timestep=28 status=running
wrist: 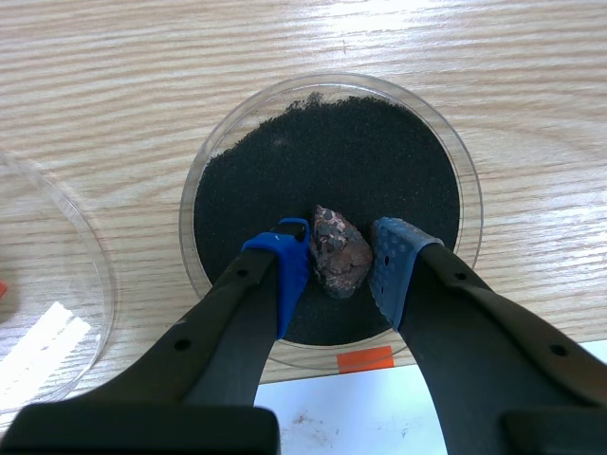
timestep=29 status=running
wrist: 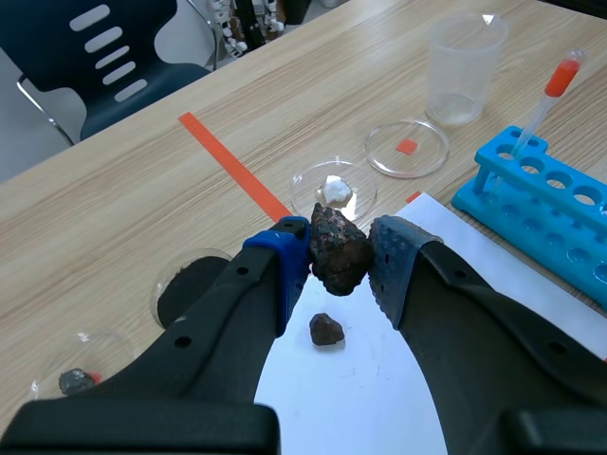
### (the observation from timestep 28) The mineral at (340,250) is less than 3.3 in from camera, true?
No.

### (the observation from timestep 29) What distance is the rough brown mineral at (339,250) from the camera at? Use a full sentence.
The distance from the camera to the rough brown mineral at (339,250) is 5.3 in.

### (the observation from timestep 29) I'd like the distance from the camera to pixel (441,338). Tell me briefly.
The distance between the lens and pixel (441,338) is 4.0 in.

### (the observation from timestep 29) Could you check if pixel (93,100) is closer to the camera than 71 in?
Yes.

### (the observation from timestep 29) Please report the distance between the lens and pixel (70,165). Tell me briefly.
The picture puts pixel (70,165) at a depth of 19.3 in.

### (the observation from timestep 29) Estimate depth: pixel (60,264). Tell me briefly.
Pixel (60,264) sits 15.5 in from the camera.

